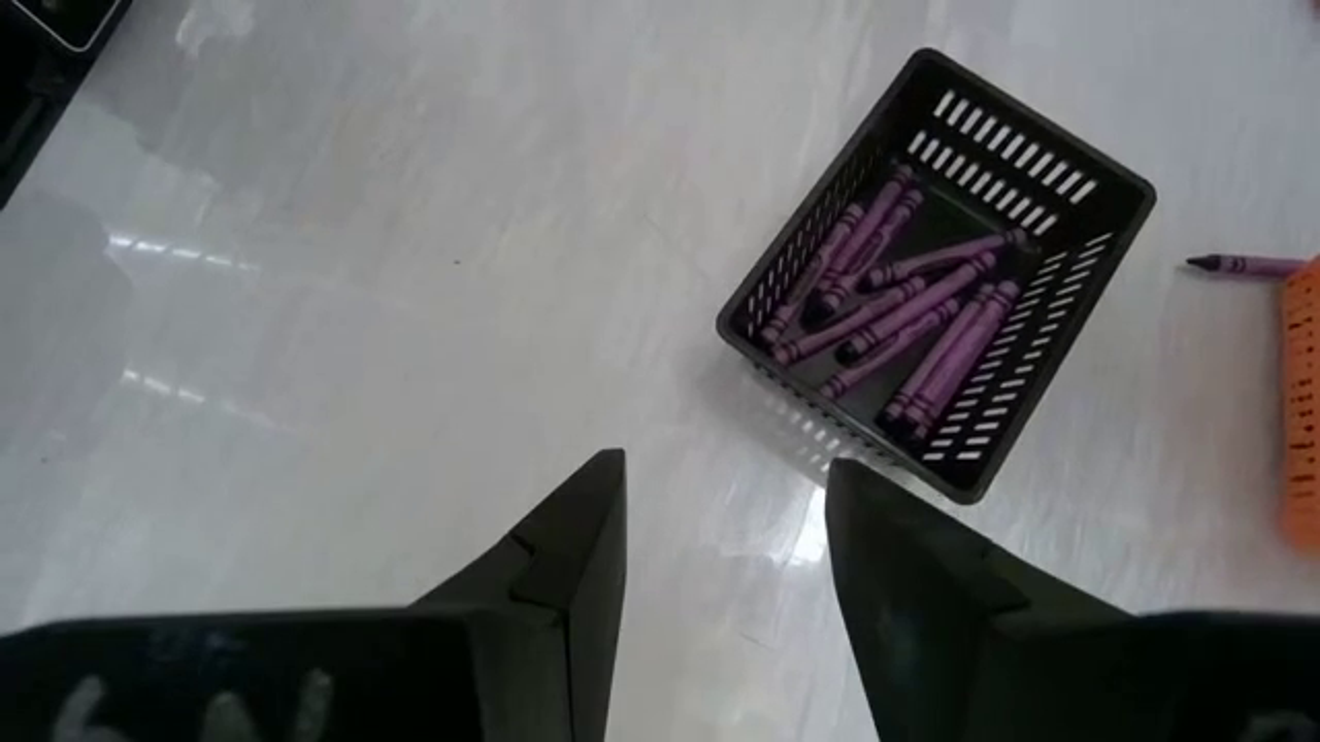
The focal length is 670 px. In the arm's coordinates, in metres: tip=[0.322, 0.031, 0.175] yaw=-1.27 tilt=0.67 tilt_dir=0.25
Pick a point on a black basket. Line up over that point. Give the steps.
Black basket: at (1011, 174)
Going straight down, the gripper lands at: (670, 549)
Error right in the picture ≈ 0.149 m
Error up in the picture ≈ 0.161 m
Picture right, in the arm's axes = (cos(yaw), sin(yaw)) = (cos(-1.27), sin(-1.27)) = (0.296, -0.955)
Picture up, in the arm's axes = (-sin(yaw), cos(yaw)) = (0.955, 0.296)
Move = error right × picture right + error up × picture up = 0.149 × (0.296, -0.955) + 0.161 × (0.955, 0.296) = (0.198, -0.095) m
Goal = tip + move = (0.322, 0.031) + (0.198, -0.095) = (0.520, -0.064) m
Length of the move = √(0.198² + (-0.095)²) = 0.220 m
Lined up already (within 0.02 m)? 0.220 ≥ 0.02, so no
